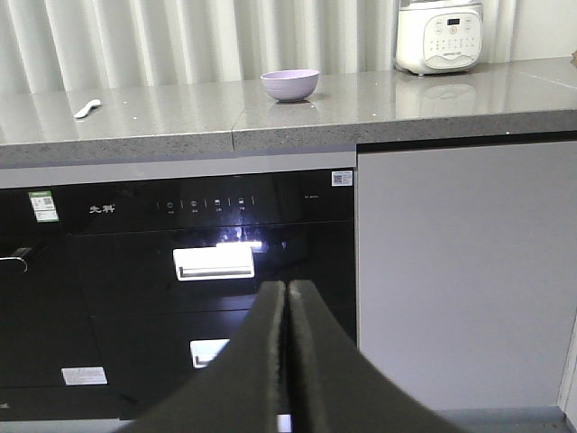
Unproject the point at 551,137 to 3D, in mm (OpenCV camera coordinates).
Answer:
(471, -115, 810)

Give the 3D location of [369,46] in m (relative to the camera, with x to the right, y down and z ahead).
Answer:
(0.248, -0.475, 1.379)

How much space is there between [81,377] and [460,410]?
2.970ft

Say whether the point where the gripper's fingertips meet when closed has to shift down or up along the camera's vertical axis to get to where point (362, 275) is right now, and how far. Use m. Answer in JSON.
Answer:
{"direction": "down", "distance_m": 0.124}

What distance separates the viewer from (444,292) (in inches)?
37.17

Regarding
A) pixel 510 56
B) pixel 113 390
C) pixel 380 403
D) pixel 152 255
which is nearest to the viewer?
pixel 380 403

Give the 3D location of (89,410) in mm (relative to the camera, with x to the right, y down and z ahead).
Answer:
(-488, 515, 1112)

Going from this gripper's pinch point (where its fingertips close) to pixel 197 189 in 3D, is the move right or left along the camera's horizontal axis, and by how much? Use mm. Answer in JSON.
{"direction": "left", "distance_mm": 175}

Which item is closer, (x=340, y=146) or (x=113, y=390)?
(x=340, y=146)

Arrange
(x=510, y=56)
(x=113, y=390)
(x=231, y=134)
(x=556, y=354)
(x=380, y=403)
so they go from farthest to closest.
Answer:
1. (x=510, y=56)
2. (x=113, y=390)
3. (x=556, y=354)
4. (x=231, y=134)
5. (x=380, y=403)

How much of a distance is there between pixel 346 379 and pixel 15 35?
168.7 cm

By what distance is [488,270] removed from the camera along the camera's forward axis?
36.16 inches

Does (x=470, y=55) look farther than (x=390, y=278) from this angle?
Yes

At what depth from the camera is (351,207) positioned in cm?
87.4

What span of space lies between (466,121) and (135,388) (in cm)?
93.9

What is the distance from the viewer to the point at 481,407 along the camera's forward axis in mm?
1081

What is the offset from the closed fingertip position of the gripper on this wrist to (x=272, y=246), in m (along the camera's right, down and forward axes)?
(-0.032, 0.062, 0.794)

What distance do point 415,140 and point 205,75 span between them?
82.9cm

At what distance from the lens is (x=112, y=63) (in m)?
1.398

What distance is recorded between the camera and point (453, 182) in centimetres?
84.1

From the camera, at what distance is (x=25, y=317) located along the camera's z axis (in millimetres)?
994

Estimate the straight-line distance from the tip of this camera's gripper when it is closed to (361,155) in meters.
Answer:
0.727

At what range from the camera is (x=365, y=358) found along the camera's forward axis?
0.081 m

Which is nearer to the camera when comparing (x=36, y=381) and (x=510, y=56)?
(x=36, y=381)

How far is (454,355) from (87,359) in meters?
0.836

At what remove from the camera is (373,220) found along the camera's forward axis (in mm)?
880

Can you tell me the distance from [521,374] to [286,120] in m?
0.791
